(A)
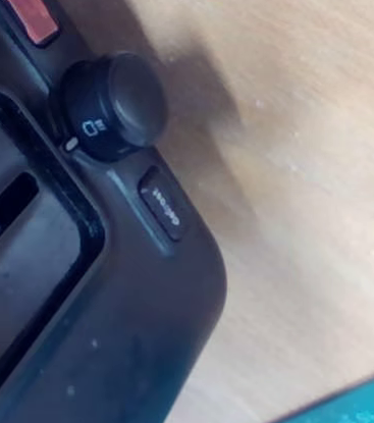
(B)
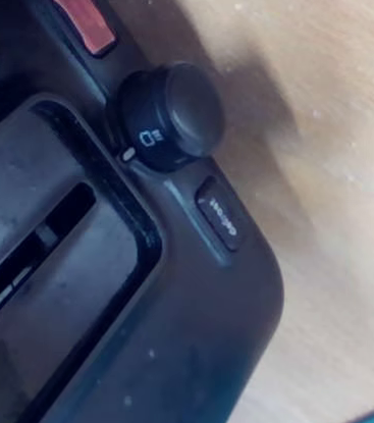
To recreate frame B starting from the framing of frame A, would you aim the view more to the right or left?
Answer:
Left.
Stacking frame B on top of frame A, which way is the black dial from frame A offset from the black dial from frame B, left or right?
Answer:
Left.
